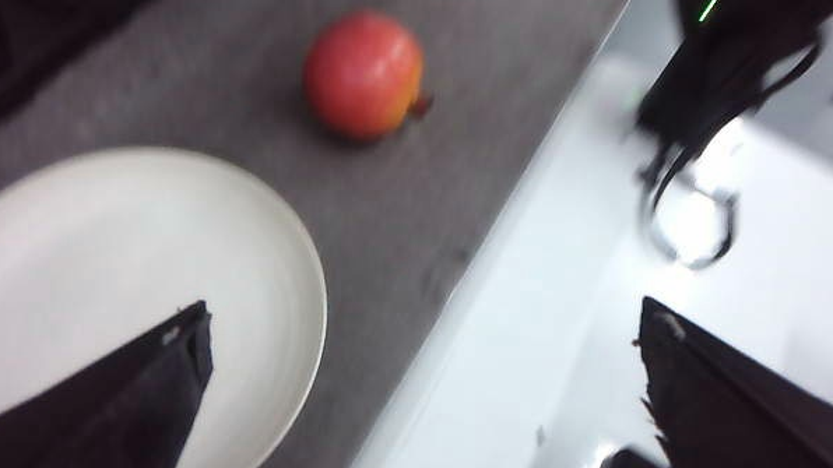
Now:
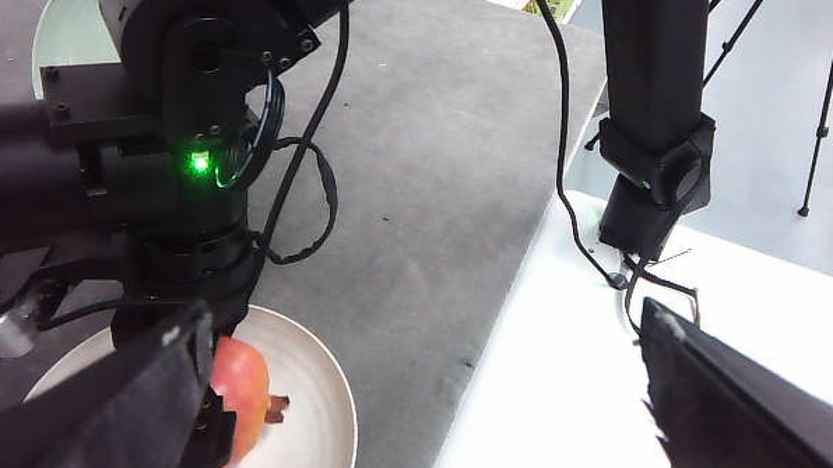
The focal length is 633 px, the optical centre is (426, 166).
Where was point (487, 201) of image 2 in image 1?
[514, 62]
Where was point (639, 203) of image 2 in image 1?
[698, 90]
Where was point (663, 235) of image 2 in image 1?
[716, 131]
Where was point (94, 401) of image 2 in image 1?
on the gripper
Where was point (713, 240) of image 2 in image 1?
[767, 139]
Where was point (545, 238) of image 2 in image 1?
[575, 114]
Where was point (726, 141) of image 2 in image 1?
hidden
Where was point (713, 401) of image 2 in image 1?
on the gripper
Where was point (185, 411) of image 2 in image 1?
on the gripper
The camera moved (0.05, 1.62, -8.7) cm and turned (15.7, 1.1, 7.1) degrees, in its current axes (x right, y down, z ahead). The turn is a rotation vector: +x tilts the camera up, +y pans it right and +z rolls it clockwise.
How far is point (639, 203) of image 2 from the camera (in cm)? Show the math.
In image 1: (698, 90)
Lens distortion: small
With the camera's turn undone = (698, 90) rotated by (-15.7, -1.1, -7.1) degrees = (682, 232)
Disparity in x = 682 − 639 = 43 px
Pixels from centre = 682 − 426 = 256 px
Depth = (focal length × move right − pixels from centre × move ahead) / disparity = (633 × 0.05 − 256 × (-8.7)) / 43 = (31.65 − (-2227.2)) / 43 = 2258.85 / 43 = 52.5 cm
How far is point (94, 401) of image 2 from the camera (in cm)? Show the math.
In image 1: it moves with the camera, so can't triangulate
Depth by eye ≈ 8.6 cm
